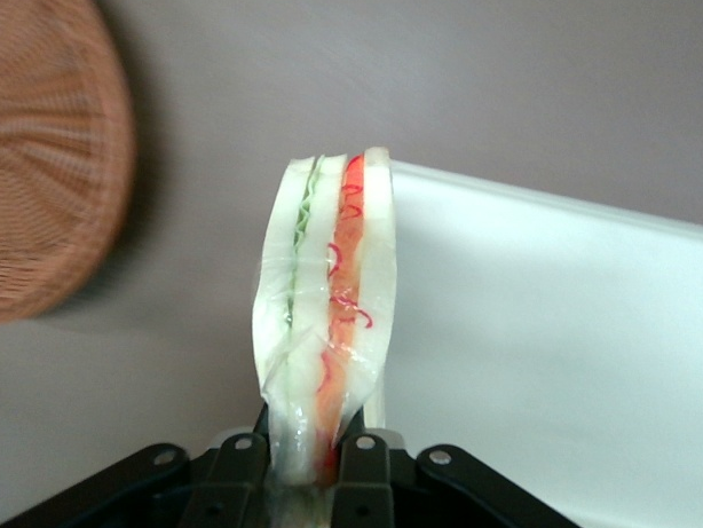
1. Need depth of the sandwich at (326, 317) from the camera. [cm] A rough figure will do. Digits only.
13
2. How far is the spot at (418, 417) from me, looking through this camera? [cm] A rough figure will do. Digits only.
37
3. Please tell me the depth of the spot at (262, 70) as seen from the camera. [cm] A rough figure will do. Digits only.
32
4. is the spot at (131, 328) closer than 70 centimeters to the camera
yes
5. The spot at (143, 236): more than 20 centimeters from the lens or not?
yes
